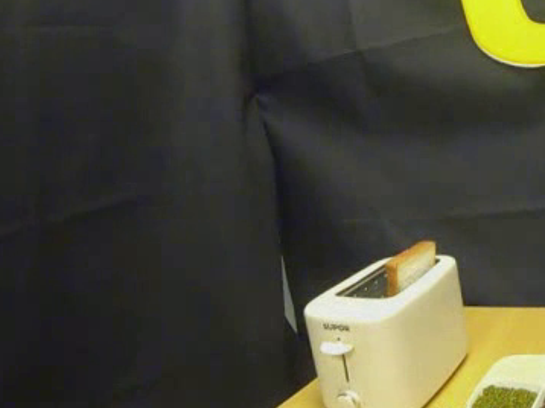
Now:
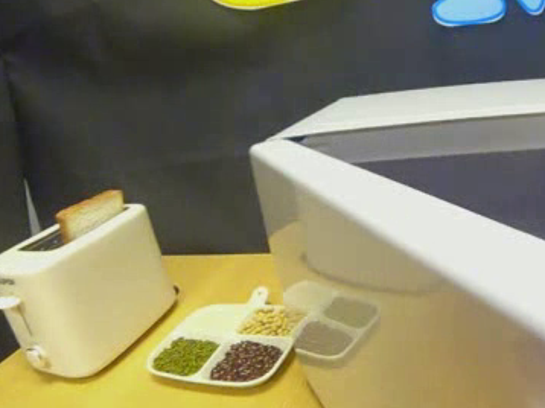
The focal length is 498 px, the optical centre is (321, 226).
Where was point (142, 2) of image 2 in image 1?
[410, 52]
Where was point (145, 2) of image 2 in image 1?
[413, 52]
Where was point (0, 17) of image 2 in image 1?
[253, 56]
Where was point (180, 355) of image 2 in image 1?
[496, 402]
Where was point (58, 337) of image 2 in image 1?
[381, 383]
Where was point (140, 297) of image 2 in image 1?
[450, 346]
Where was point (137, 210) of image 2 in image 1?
[449, 262]
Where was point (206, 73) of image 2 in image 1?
[487, 127]
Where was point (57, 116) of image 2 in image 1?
[322, 160]
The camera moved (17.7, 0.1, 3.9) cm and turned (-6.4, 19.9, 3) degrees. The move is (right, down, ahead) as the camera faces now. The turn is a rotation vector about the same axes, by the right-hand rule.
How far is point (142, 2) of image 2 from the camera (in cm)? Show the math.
In image 1: (410, 52)
Lens distortion: too large to triangulate
Estimated depth: about 76.2 cm
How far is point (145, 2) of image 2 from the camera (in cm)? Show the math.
In image 1: (413, 52)
Lens distortion: too large to triangulate
Estimated depth: about 76.1 cm
